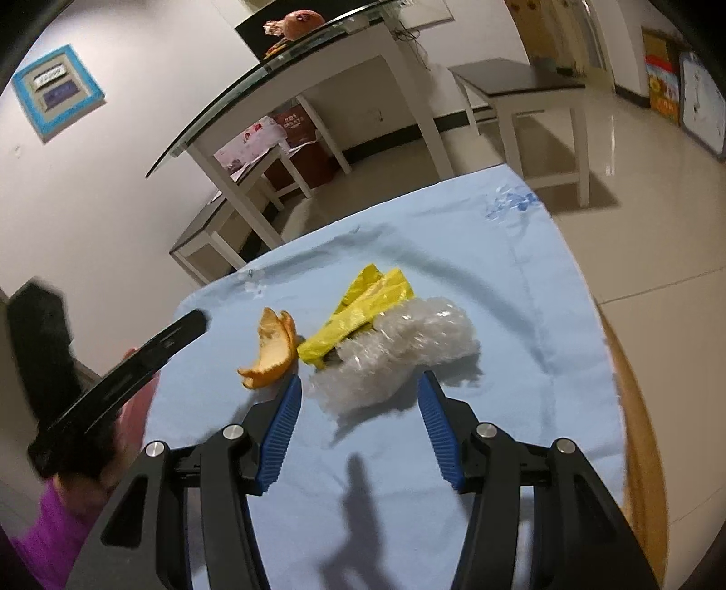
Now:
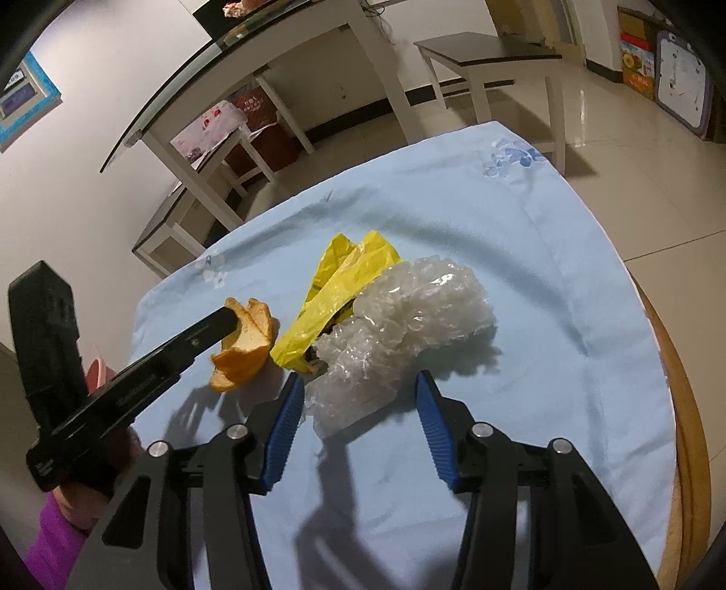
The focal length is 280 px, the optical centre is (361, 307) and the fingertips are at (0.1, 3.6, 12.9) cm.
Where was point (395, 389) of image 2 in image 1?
[391, 390]
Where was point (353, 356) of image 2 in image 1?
[366, 355]
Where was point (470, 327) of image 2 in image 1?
[456, 353]
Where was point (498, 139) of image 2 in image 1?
[503, 184]
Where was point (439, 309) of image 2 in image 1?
[435, 335]
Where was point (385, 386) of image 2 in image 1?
[383, 386]
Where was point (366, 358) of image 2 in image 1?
[376, 358]
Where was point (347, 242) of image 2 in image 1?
[376, 272]
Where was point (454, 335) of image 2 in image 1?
[443, 357]
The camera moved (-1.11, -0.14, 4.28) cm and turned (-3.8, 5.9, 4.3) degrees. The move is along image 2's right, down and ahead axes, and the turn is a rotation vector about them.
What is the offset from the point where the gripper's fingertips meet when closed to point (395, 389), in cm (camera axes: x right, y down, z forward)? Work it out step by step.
In image 1: (391, 390)
Lens distortion: small
Without the rotation = (391, 390) rotated by (3.8, -5.9, -4.3) degrees = (367, 368)
Disparity in x = 367 - 395 = -28 px
Pixels from centre = 367 - 361 = 6 px
Depth = (focal length × move right - pixels from centre × move ahead) / disparity = (280 × (-1.11) - 6 × 4.28) / (-28) = (-310.8 - 25.68) / (-28) = -336.48 / (-28) = 12.0 cm
Right of the camera = (x - centre x) × depth / focal length = (395 - 361) × 12.0 / 280 = 1.5 cm
Down from the camera = (y - centre y) × depth / focal length = (389 - 307) × 12.0 / 280 = 3.5 cm
Offset = (right, down, depth) - fingertips = (1.5, 3.5, 12.0) - (0.1, 3.6, 12.9) = (1.4, -0.1, -0.9) cm
Between the fingers? yes
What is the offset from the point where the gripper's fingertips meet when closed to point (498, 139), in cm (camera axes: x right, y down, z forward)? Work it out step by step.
In image 1: (503, 184)
Lens distortion: too large to triangulate
Depth ≈ 17.4 cm
Right of the camera ≈ 11.0 cm
Down from the camera ≈ -13.5 cm
Offset = (right, down, depth) - fingertips = (11.0, -13.5, 17.4) - (0.1, 3.6, 12.9) = (10.9, -17.1, 4.5) cm
Between the fingers? no
